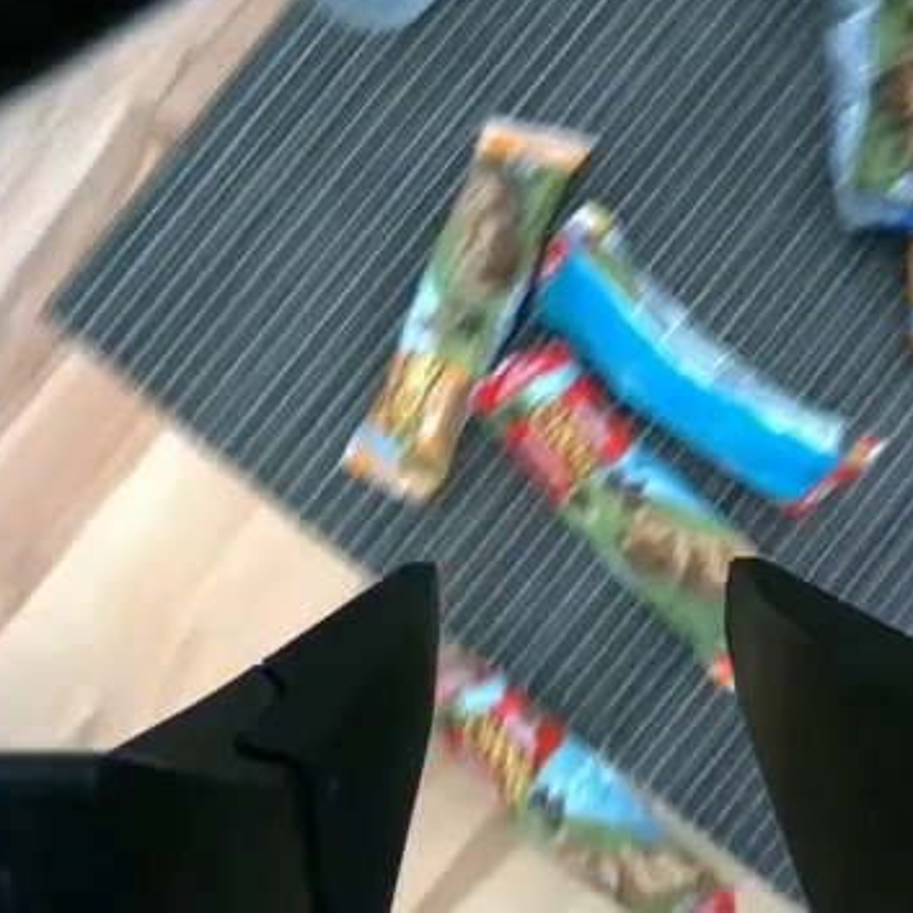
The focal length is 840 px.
Cutting a strip off one side of this photo to lose the red-green bar at <624, 510> but keep the green-gold bar at <466, 309>, which side should I cut, left or right? Answer: right
If the blue bar at <699, 394> were in the middle of the frame, which direction, right or left, would the camera turn to put the green-gold bar at <466, 309> there instead? Answer: left
In standard image coordinates, is the x value of the red-green bar at <624, 510> less than half the image width? Answer: no
Suppose the left side of the image were blacked out. Would the blue bar at <699, 394> be hidden? Answer: no
